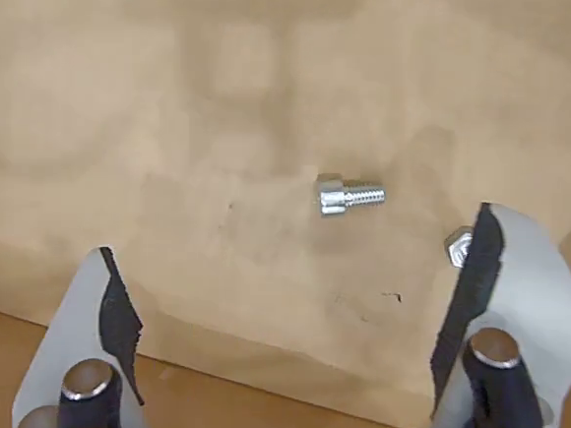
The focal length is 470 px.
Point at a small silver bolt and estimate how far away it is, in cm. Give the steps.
Position in the image: (351, 200)
Opposite edges: (317, 196), (385, 196)
Apparent size = 385 - 317 = 68 px
Physical size ~ 2.2 cm
Distance from the camera = focal length * physical size / apparent size = 470 * 2.2 / 68 = 15.2 cm
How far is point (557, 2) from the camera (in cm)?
12.4
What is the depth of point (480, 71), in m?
0.14
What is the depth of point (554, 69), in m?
0.13
